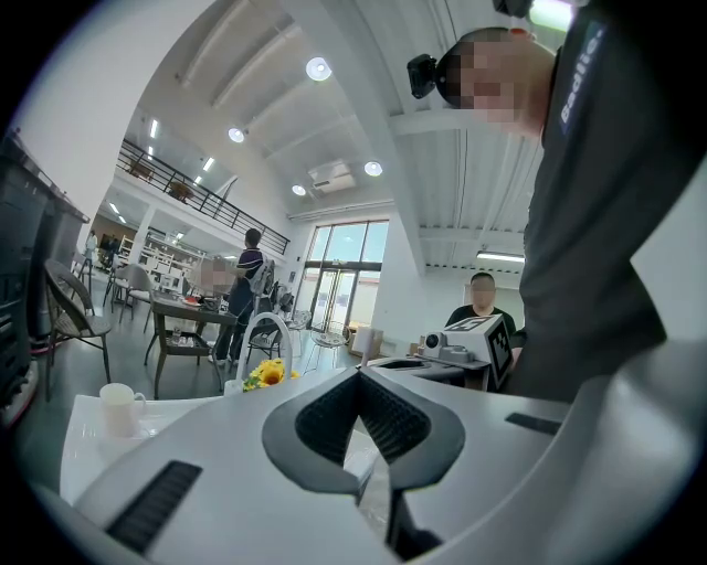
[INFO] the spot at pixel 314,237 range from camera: 6.78 meters.
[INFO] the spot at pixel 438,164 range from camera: 1.49 meters.
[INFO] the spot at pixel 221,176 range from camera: 4.68 meters.
